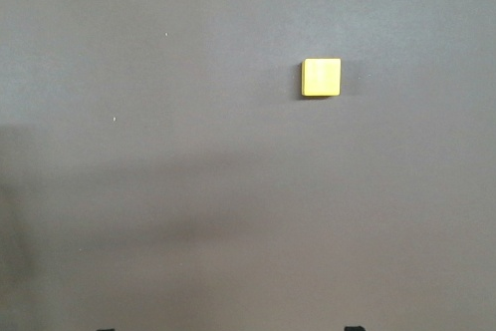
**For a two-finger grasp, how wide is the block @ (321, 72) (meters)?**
0.053

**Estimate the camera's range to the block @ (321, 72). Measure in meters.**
0.541

